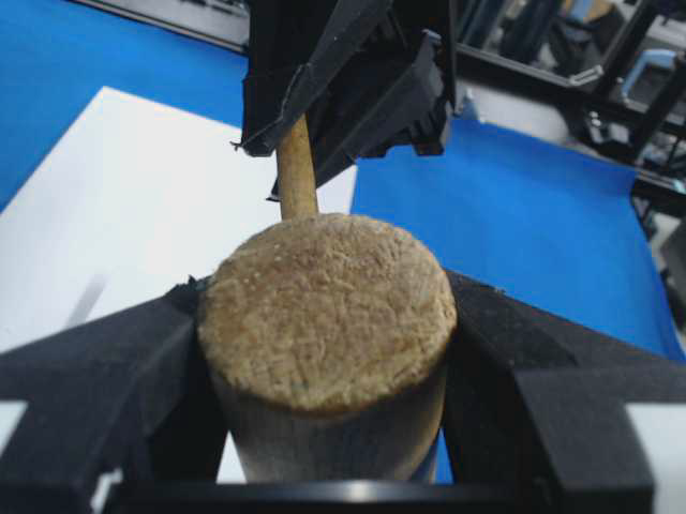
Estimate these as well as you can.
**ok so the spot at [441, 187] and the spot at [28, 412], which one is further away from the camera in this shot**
the spot at [441, 187]

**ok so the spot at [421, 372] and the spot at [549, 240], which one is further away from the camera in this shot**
the spot at [549, 240]

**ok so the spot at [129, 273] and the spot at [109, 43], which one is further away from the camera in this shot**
the spot at [109, 43]

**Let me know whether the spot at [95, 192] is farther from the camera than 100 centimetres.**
no

